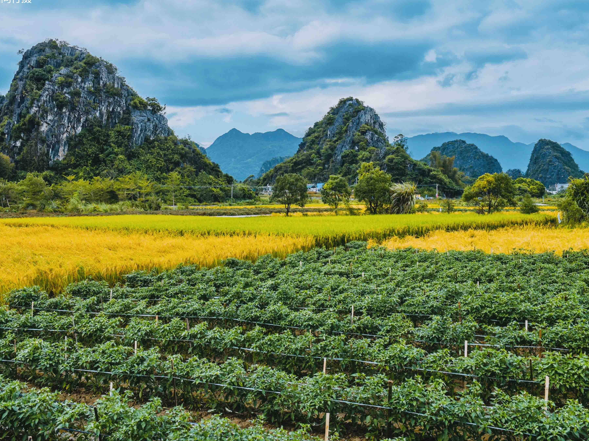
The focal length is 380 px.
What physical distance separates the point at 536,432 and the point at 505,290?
6.21m

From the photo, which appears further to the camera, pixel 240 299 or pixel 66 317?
pixel 240 299

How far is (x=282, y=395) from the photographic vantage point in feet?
16.1

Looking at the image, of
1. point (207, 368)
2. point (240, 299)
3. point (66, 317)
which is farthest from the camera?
point (240, 299)

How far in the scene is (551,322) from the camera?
24.9ft

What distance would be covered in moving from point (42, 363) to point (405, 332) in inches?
234

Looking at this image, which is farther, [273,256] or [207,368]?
[273,256]

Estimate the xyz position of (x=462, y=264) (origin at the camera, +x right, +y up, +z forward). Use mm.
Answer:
(6081, -1576, 13500)

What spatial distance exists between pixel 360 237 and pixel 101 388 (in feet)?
55.3

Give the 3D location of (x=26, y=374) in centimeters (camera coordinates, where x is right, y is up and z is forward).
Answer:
(-467, -269, 688)

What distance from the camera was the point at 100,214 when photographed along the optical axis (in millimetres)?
47995

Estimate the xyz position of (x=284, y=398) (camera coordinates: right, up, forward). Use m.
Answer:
(-0.13, -2.28, 4.91)

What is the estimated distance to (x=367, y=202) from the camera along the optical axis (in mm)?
40928

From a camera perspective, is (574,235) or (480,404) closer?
(480,404)

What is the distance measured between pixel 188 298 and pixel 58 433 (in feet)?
16.5

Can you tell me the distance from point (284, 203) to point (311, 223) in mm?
15911

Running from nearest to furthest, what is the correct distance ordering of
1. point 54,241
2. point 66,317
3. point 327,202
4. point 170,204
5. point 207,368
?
point 207,368 → point 66,317 → point 54,241 → point 327,202 → point 170,204

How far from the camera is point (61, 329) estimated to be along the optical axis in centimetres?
782

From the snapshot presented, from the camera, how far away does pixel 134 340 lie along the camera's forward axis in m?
6.99

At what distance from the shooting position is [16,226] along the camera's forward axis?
99.5 ft

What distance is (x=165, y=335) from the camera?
6.89m

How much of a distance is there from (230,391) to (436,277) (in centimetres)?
855

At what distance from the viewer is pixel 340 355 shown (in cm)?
628
